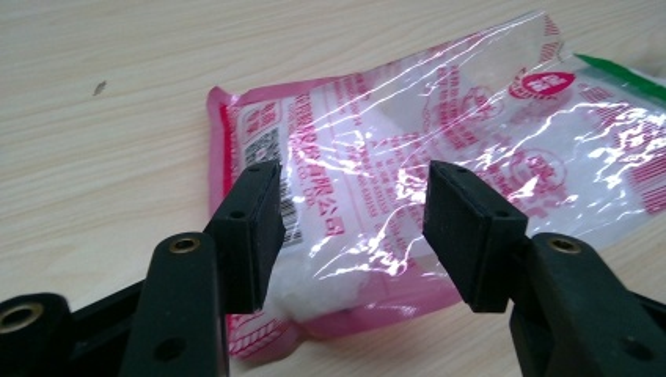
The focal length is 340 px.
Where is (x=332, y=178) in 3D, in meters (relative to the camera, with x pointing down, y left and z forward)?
(-0.004, 0.000, 0.143)

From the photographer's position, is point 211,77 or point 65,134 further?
point 211,77

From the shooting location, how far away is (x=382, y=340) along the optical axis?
14.2 centimetres

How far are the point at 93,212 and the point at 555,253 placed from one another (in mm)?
199

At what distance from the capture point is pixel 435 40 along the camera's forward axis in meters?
0.284

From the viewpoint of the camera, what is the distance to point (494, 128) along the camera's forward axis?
0.150 meters

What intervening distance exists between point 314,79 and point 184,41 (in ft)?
0.378

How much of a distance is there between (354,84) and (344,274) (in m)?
0.085

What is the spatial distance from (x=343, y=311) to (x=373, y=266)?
0.020 metres

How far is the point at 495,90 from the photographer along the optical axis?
6.38 inches

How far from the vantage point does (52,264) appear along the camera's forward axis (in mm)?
157

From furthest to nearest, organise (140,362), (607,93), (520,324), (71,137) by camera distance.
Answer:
(71,137), (607,93), (520,324), (140,362)

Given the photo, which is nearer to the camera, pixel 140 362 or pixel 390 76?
pixel 140 362

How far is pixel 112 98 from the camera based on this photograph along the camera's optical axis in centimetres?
22.7

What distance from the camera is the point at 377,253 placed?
13.1 cm

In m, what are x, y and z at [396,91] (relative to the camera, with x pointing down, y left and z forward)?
(-0.043, -0.028, 0.152)

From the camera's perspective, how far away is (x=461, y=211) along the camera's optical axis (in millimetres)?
82

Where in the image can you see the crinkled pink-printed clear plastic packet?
(439, 157)
